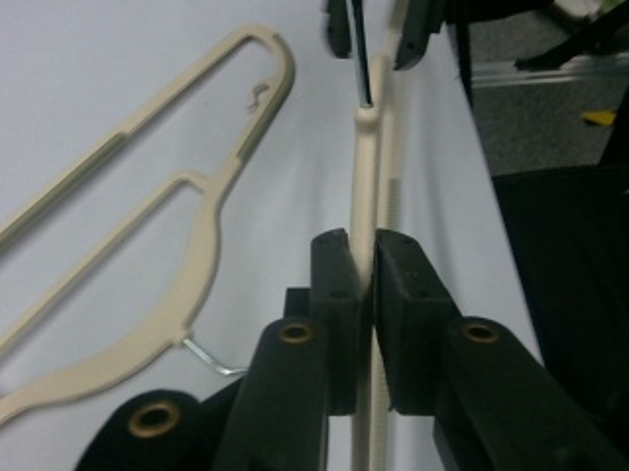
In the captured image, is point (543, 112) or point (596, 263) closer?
point (596, 263)

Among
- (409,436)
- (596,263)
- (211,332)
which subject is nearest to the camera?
(409,436)

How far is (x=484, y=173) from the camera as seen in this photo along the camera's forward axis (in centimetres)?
25.4

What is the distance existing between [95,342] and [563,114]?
1.257 meters

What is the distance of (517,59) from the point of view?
4.028 ft

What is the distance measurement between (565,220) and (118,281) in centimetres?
34.4

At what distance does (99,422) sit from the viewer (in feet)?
0.648

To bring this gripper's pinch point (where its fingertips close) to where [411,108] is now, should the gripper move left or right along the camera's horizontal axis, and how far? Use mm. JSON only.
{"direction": "right", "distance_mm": 53}

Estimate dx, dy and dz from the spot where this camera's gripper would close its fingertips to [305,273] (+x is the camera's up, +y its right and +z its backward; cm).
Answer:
(-1.3, -1.7, -11.5)

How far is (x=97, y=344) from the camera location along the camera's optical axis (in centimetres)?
21.5

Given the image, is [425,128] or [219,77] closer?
[425,128]

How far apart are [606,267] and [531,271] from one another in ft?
0.177

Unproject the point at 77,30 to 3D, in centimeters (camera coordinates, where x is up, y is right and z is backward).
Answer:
(16.8, -19.4, -35.2)

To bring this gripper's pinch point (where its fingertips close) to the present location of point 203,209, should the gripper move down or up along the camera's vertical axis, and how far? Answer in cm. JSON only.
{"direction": "up", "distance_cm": 2.3}

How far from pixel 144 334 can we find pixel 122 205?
0.088 m

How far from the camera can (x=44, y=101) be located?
1.021 feet

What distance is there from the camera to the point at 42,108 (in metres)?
0.307

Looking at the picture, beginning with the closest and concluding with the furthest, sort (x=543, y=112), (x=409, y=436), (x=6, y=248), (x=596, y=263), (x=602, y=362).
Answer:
(x=409, y=436) < (x=6, y=248) < (x=602, y=362) < (x=596, y=263) < (x=543, y=112)

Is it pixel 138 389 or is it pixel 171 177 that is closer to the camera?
pixel 138 389

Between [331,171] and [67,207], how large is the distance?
0.161 metres

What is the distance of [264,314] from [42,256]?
0.442ft

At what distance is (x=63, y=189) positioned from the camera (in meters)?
0.264

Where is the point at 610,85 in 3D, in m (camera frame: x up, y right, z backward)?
(0.424, 0.833, -1.168)

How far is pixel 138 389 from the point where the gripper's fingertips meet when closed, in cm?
14.7

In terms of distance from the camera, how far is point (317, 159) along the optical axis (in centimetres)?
26.7

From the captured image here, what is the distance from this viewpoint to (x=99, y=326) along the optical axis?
0.220m

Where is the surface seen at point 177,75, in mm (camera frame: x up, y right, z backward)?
(116, -99, -310)
